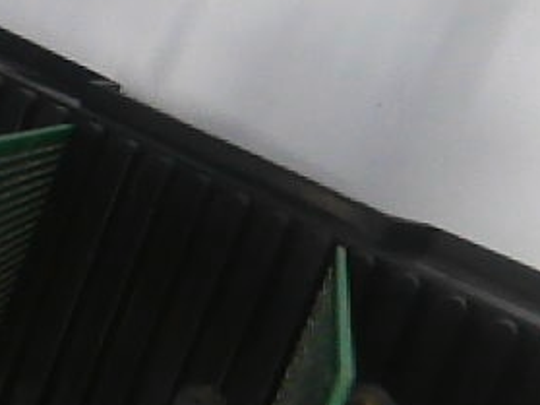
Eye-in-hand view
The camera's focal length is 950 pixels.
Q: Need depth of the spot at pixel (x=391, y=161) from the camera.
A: 211 millimeters.
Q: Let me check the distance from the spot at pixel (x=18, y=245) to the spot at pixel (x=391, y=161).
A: 82 millimeters.
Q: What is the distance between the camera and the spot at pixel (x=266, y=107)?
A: 223 millimeters.
